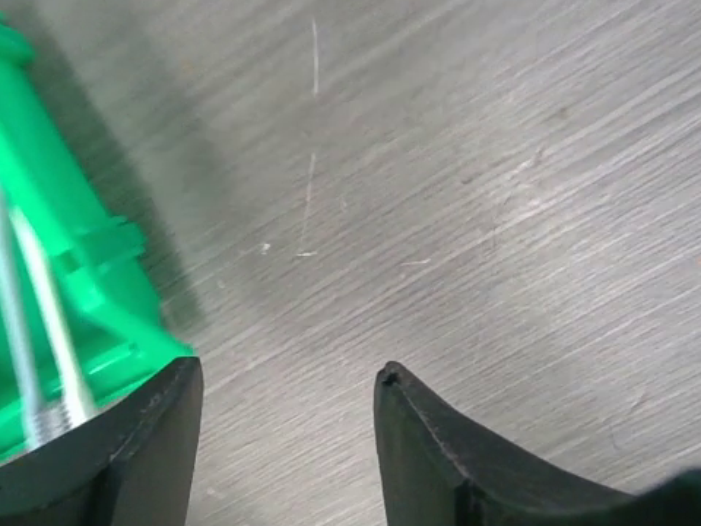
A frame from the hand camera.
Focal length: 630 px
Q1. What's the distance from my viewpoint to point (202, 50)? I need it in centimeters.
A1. Looks like 26.5 centimeters.

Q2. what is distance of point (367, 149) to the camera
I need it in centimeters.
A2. 27.4 centimeters or so.

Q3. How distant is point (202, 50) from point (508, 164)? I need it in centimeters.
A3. Straight line: 13.8 centimeters.

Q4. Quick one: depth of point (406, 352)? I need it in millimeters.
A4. It's roughly 288 millimeters from the lens.

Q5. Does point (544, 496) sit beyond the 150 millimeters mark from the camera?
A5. nope

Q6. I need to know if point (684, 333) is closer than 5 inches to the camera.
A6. nope

